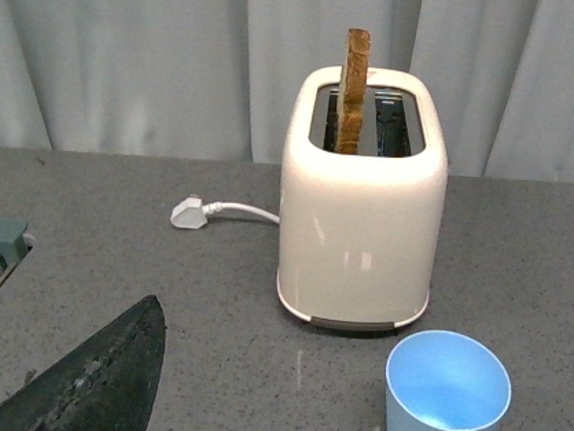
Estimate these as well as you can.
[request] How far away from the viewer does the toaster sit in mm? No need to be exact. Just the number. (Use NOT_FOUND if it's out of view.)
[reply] 406
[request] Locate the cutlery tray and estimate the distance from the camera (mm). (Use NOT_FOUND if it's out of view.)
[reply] NOT_FOUND
